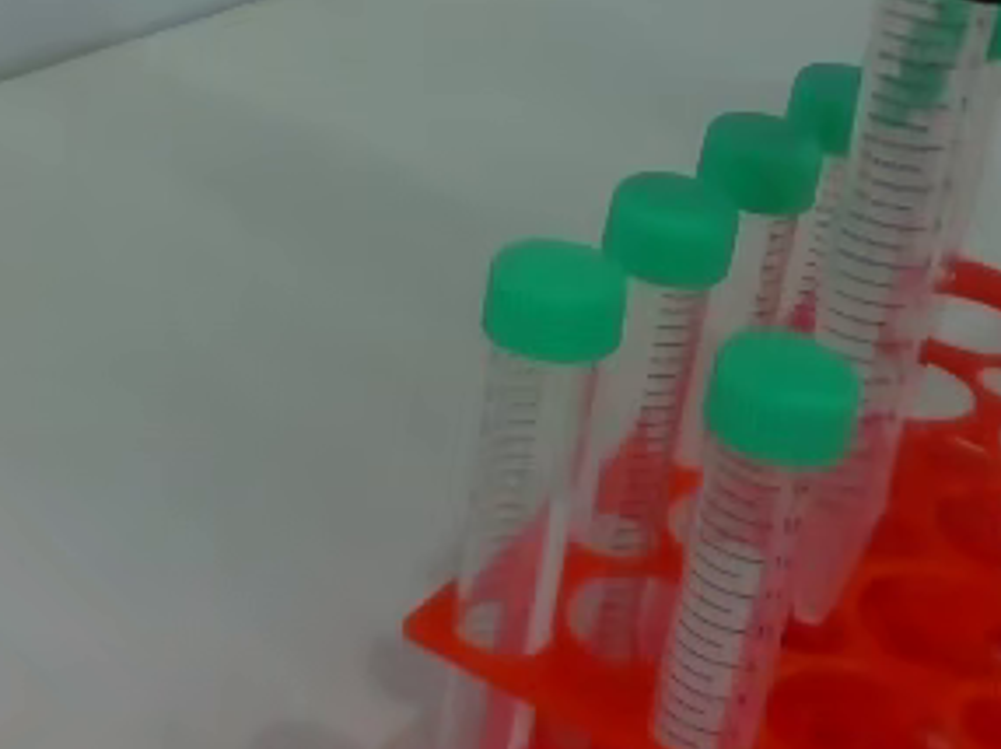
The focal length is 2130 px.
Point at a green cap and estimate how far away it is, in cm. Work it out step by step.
Pixel: (782, 390)
Edge pixels: (713, 384), (854, 412)
Apparent size = √((854 − 713)² + (412 − 384)²) = 144 px
Actual size ≈ 1.9 cm
Distance from the camera = focal length × actual size ÷ apparent size = 2130 × 1.9 ÷ 144 = 28.1 cm
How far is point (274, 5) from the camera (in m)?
0.72
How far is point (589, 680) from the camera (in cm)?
33.9
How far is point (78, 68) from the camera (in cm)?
65.3
